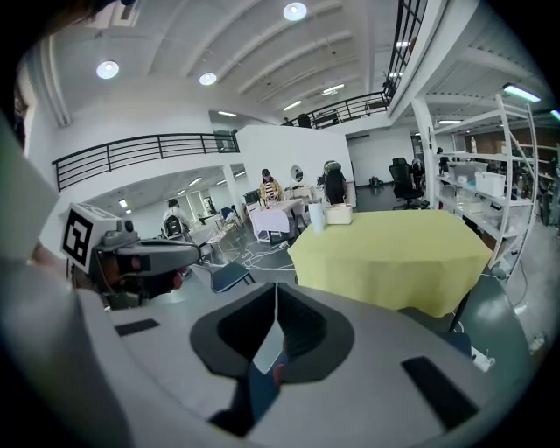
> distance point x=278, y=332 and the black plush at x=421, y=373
This image doesn't seem to have a black plush in it.
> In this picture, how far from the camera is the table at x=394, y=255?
Roughly 0.51 meters
